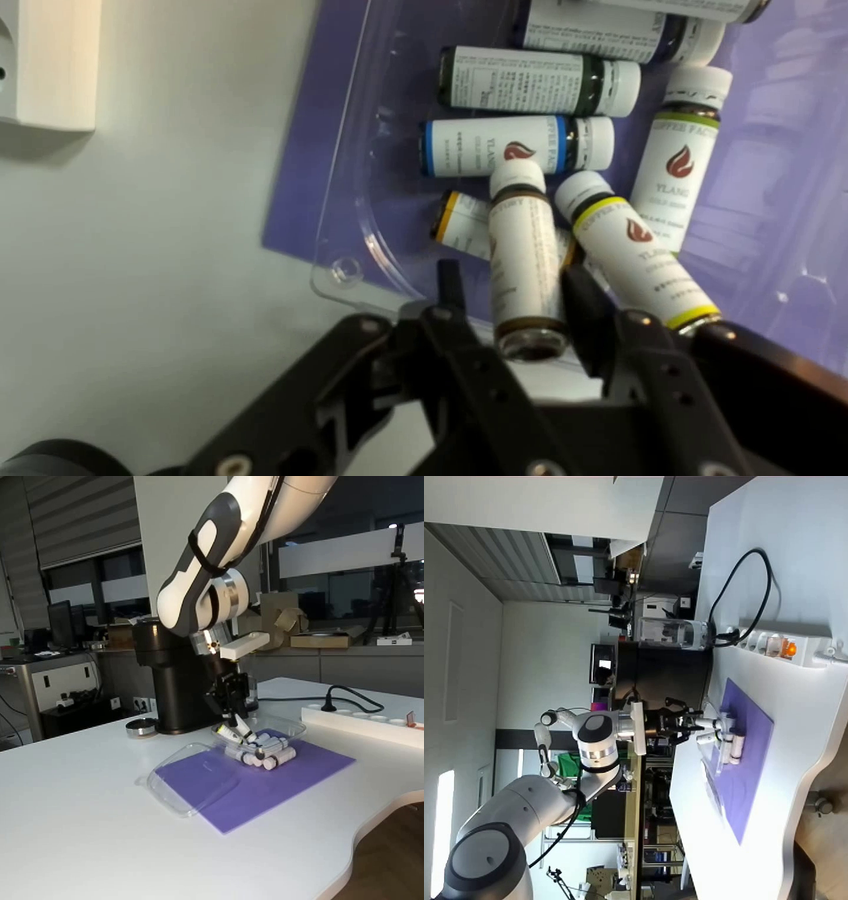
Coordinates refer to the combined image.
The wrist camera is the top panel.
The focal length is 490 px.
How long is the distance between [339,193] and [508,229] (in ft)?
0.313

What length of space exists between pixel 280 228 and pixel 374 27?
10.5 centimetres

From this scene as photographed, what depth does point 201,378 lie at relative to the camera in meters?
0.258

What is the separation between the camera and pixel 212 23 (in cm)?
22.8

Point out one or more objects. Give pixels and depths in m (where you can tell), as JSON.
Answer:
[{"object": "clear box", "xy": [374, 247]}, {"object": "yellow-banded bottle", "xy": [639, 261], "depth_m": 0.171}, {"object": "brown-banded bottle", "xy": [527, 264], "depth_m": 0.160}, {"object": "green-banded bottle", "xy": [677, 173], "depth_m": 0.190}, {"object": "dark green bottle", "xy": [517, 82], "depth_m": 0.191}, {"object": "blue-banded bottle", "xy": [463, 146], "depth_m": 0.197}]

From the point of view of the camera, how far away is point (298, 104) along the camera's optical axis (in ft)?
0.749

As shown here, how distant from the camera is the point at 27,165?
25.1 cm

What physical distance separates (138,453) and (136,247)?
117 mm

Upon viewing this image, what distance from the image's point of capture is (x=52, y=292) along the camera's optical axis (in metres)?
0.261

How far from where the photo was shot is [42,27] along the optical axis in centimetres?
20.6

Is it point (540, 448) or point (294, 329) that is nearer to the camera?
point (540, 448)

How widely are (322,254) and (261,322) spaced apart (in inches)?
1.95

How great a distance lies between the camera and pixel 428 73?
0.219m

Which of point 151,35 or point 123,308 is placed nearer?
point 151,35

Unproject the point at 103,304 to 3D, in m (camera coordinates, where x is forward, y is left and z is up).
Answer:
(0.258, 0.171, -0.034)

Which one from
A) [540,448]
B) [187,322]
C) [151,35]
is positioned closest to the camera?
[540,448]

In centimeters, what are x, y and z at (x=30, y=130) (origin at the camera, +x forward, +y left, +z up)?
(24.8, 20.1, 5.6)

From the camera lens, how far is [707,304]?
157mm
